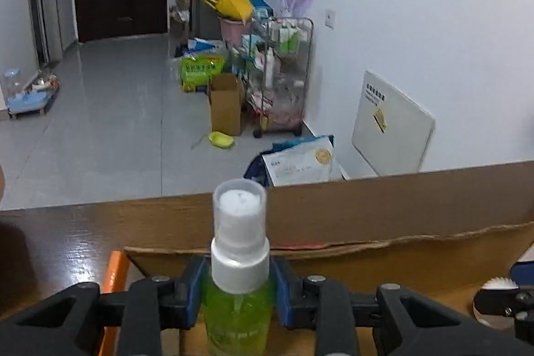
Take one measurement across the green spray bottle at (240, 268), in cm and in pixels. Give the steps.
Physical span ≈ 2.1 cm
Edges: (209, 268), (269, 268)
Span in the image = 269 - 209 = 60 px
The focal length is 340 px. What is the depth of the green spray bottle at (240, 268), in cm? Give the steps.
Distance from the camera = focal length * physical span / span in the image = 340 * 2.1 / 60 = 11.9 cm
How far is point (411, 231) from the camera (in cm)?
28.4
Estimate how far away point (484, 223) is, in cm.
29.2
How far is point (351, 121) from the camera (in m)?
1.399
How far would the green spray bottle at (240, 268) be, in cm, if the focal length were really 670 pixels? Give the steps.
Distance from the camera = focal length * physical span / span in the image = 670 * 2.1 / 60 = 23.4 cm
